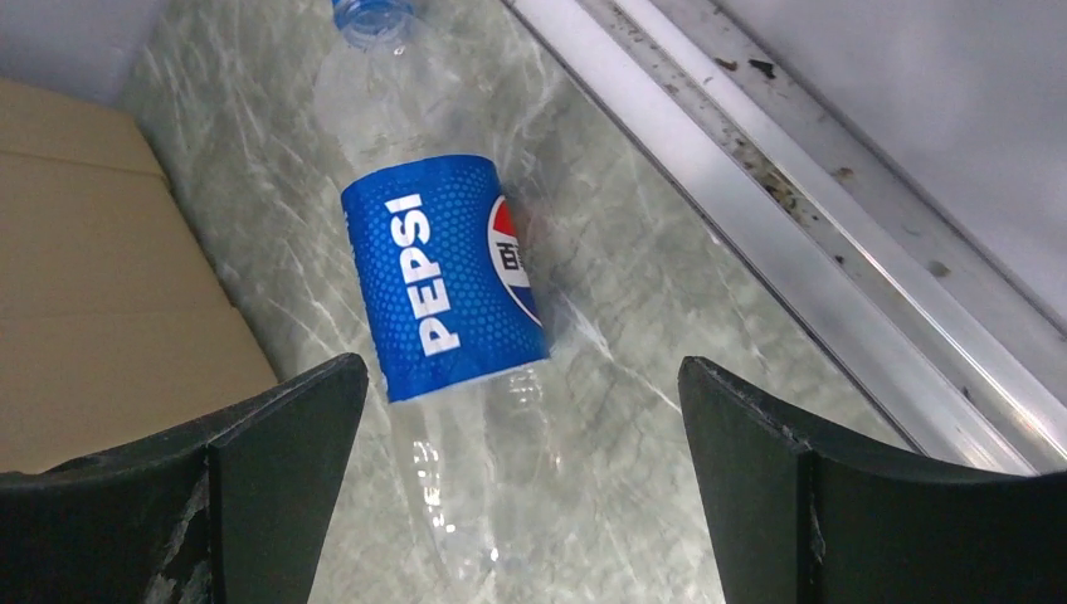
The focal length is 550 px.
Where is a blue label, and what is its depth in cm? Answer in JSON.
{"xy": [432, 229], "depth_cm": 18.0}
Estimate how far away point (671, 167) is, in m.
0.198
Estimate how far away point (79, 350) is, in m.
0.208
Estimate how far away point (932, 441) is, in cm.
16.9
